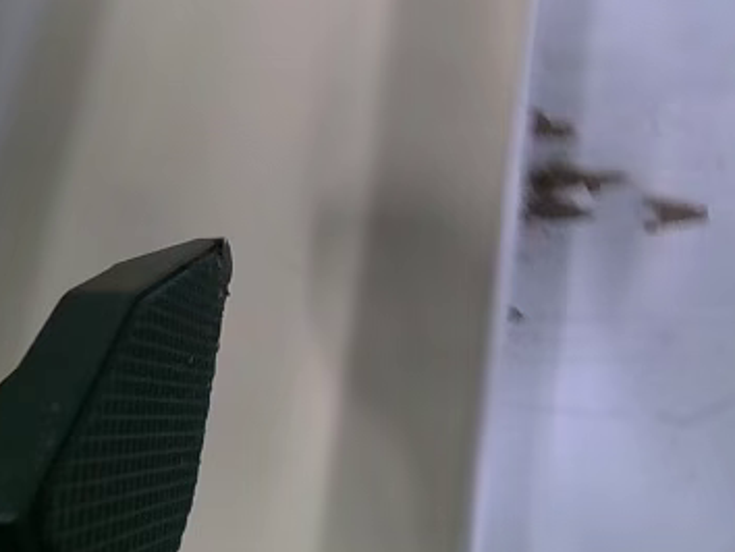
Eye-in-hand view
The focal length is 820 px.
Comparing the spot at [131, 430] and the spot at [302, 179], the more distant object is the spot at [302, 179].
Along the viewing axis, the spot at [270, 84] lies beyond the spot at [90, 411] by 6.5 cm.
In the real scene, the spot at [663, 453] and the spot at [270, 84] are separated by 8.4 cm, point to point.
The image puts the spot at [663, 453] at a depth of 12.4 cm.
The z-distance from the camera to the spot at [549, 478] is 12.4 cm.
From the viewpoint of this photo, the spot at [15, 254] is 12.4 cm away.
